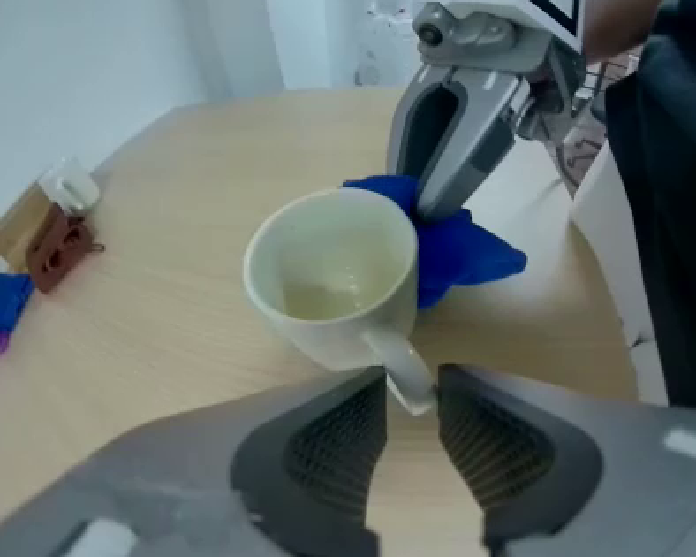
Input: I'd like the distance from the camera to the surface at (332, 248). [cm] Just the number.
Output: 14.8
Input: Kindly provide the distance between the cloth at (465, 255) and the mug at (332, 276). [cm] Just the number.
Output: 7.6
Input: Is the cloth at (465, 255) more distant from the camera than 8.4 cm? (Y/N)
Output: Y
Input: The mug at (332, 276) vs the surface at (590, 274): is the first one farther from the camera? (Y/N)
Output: N
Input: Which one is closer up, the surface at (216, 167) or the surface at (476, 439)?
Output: surface at (476, 439)
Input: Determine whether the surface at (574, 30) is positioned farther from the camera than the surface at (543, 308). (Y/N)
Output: N
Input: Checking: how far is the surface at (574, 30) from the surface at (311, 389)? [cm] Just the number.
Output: 20.7
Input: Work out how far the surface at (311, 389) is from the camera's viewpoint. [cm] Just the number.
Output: 9.1
